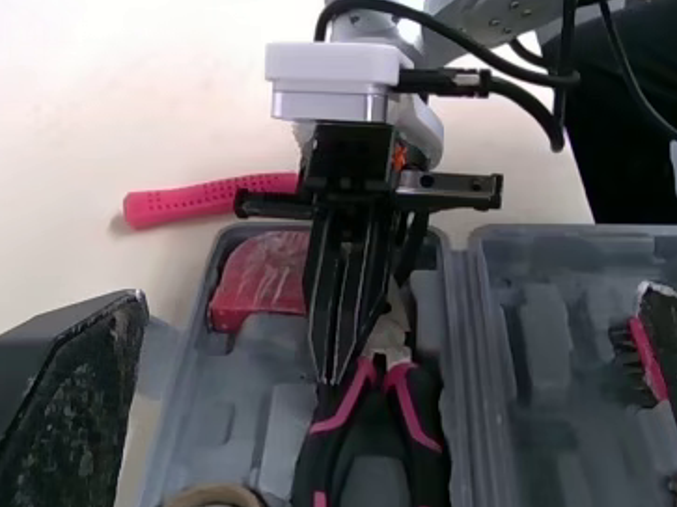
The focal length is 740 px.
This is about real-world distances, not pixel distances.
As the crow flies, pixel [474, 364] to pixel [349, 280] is 0.061 meters.
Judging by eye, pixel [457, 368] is 0.296 meters from the camera.
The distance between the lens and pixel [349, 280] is 0.298 meters.
